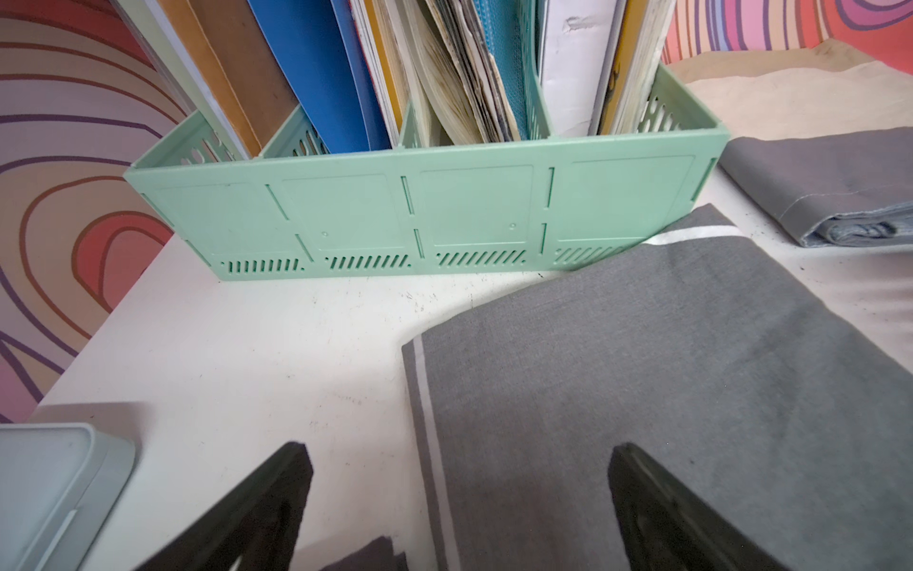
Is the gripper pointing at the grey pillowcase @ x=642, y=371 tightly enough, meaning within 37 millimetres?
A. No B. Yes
A
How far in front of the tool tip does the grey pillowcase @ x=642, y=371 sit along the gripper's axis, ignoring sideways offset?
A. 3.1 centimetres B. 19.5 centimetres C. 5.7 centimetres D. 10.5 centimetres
C
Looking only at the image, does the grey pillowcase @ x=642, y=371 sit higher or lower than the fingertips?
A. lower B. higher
B
